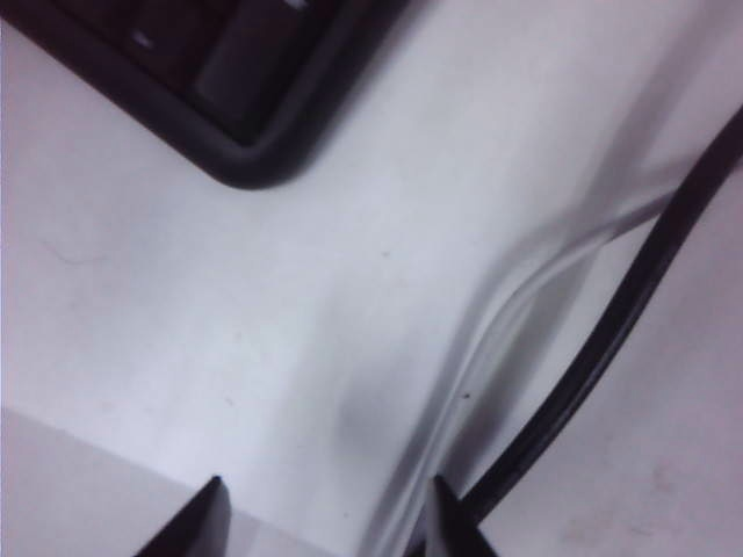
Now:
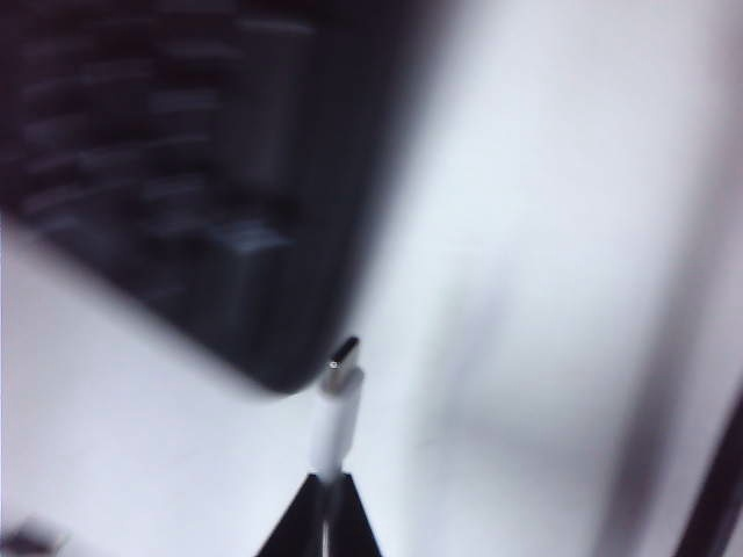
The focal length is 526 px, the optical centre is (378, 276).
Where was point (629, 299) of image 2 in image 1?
[582, 132]
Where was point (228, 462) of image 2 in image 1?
[132, 277]
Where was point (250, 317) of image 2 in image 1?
[210, 87]
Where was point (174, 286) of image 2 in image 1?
[114, 40]
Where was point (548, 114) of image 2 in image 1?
out of view
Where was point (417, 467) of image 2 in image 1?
[356, 283]
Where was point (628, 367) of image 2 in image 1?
[570, 193]
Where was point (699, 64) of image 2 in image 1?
out of view
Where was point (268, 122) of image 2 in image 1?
out of view
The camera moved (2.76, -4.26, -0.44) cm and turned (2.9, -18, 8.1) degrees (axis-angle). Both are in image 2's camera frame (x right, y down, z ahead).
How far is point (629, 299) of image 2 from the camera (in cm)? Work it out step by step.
Match in image 1: (582, 132)
Lens distortion: small
Corrected for the turn = (582, 132) rotated by (-2.9, 18, -8.1) degrees = (774, 91)
Disparity in y = 91 - 299 = -208 px
Pixels from centre = 91 - 276 = -185 px
Depth = (focal length * move down - pixels from centre * move ahead) / disparity = (526 * (-4.26) - (-185) * (-0.44)) / (-208) = (-2240.76 - 81.4) / (-208) = -2322.16 / (-208) = 11.2 cm
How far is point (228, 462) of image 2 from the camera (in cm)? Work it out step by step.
Match in image 1: (132, 277)
Lens distortion: small
Corrected for the turn = (132, 277) rotated by (-2.9, 18, -8.1) degrees = (316, 323)
Disparity in y = 323 - 462 = -139 px
Pixels from centre = 323 - 276 = 47 px
Depth = (focal length * move down - pixels from centre * move ahead) / disparity = (526 * (-4.26) - 47 * (-0.44)) / (-139) = (-2240.76 - (-20.68)) / (-139) = -2220.08 / (-139) = 16.0 cm
